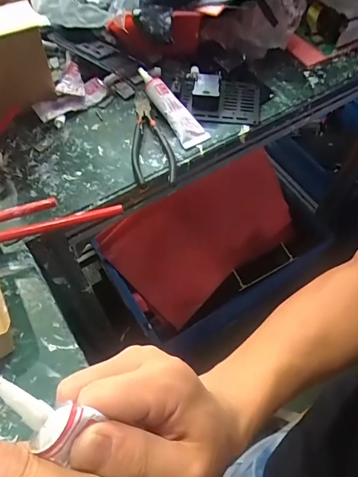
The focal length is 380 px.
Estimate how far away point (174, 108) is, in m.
0.482
